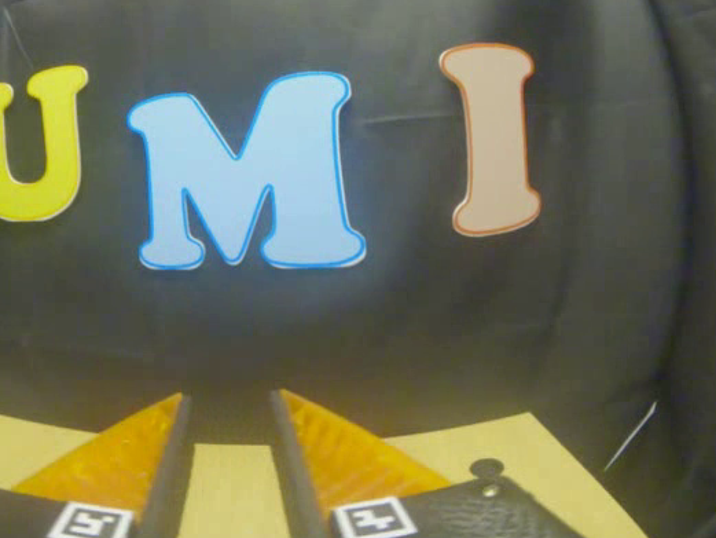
Q1. how far is pixel (55, 70) from pixel (488, 377) in real life
Give it in inches.
A1. Around 35.0 inches, point to point.

Q2. Please tell me the depth of pixel (55, 70) as seen from the camera. Give it in inches.
A2. Maybe 21.1 inches.

Q3. How far is pixel (105, 230) located from pixel (345, 69), in inches?
A3. ~17.5 inches

Q4. Where along the depth axis is pixel (488, 377), counting from the camera, in inches?
A4. Estimated at 27.1 inches.

Q5. Roughly how far is pixel (342, 238) from pixel (88, 222) in the actual scene, in inches?
A5. I get 15.2 inches.

Q6. What distance is pixel (342, 238) from the camera at, in inches?
A6. Roughly 24.0 inches from the viewpoint.

